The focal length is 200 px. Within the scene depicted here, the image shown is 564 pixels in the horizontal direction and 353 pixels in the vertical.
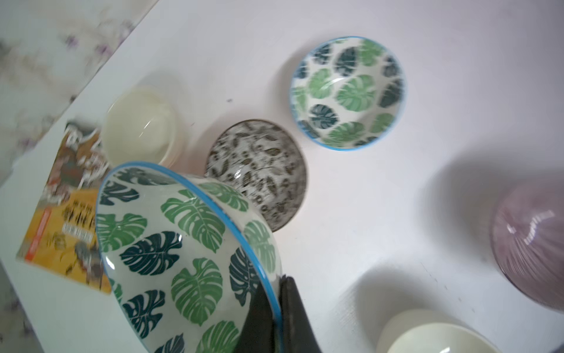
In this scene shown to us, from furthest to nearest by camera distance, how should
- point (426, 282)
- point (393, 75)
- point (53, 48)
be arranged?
point (53, 48), point (426, 282), point (393, 75)

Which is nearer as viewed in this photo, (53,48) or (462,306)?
(462,306)

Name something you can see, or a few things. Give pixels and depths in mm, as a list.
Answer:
- green leaf bowl [183, 244]: 135 mm
- black-white leaf bowl [259, 174]: 262 mm

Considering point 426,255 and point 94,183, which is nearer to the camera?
point 426,255

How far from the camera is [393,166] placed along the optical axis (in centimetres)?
25.4

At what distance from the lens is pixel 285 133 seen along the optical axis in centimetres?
20.3

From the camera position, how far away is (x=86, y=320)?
0.331 m

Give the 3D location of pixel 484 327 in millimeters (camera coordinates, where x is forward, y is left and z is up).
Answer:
(225, -235, -164)

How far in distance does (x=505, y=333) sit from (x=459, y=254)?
88 mm

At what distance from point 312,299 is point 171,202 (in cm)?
22.4

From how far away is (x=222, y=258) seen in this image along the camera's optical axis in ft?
0.439

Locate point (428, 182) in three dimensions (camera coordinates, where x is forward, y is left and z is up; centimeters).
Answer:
(24.5, -18.5, -1.0)

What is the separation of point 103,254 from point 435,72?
0.366 metres

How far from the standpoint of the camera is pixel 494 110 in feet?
0.775

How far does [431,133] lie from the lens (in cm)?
24.7

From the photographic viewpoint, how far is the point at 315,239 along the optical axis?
26.7cm

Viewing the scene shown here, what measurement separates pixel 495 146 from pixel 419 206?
0.107m

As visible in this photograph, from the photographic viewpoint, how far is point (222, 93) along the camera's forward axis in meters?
0.309
